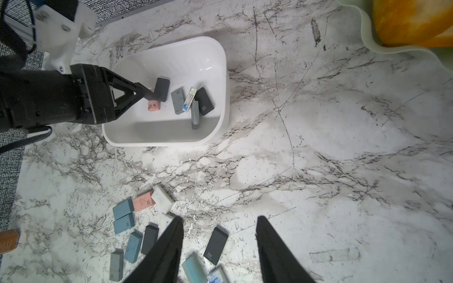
**To stack the blue eraser at (x=132, y=249) on top of the black eraser at (x=217, y=240), which way across the picture must the blue eraser at (x=132, y=249) be moved, right or left?**
right

**If a wiper moved leftward across the whole photo, which would it pass later, the blue eraser at (x=132, y=249) or the black eraser at (x=217, y=240)?**
the blue eraser

